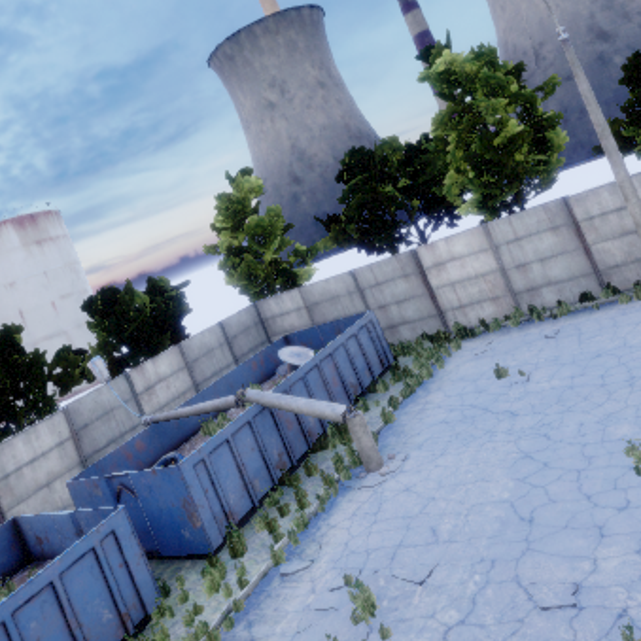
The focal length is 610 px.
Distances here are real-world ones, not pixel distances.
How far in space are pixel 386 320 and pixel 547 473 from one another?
555 inches

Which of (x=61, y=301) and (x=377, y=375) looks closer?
(x=377, y=375)

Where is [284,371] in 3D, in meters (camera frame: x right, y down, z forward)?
(-1.54, 1.86, 23.95)

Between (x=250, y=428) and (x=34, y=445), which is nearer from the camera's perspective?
(x=250, y=428)

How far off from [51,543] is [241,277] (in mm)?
17390

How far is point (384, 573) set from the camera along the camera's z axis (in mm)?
11507

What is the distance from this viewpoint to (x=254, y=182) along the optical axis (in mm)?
30478

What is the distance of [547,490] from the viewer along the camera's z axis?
40.3ft

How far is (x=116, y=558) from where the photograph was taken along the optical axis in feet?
40.0

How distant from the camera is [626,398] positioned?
14.7m

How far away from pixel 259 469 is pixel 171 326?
13.8m

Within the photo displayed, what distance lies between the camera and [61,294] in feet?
177

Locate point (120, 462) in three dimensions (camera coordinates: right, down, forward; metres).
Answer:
(-5.91, 4.05, 17.62)

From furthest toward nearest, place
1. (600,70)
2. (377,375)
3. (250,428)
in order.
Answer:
1. (600,70)
2. (377,375)
3. (250,428)

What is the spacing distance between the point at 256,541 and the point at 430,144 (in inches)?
843

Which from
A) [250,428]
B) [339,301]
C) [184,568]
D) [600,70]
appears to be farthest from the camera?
[600,70]

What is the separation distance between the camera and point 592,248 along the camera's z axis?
2211cm

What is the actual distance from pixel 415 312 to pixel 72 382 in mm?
13911

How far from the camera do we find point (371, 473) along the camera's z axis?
15697 millimetres

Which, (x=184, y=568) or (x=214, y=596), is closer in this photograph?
(x=214, y=596)

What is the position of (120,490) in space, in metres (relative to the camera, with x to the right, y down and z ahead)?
(-5.06, 4.16, 15.18)

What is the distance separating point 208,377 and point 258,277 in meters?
6.84

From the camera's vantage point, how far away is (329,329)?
81.1 feet
